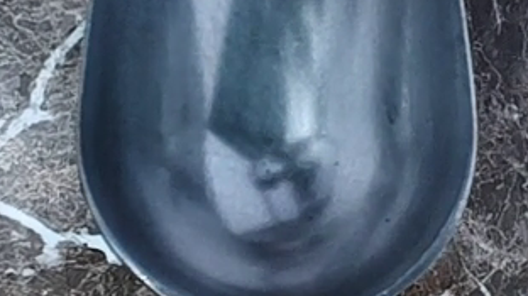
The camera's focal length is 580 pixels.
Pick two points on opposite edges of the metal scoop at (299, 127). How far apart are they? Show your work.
True size ~ 5.6 cm
Endpoints: (80, 127), (474, 127)
Size in the image = 474 - 80 = 394 px
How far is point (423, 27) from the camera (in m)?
0.087
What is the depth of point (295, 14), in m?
0.097
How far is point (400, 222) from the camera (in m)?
0.081
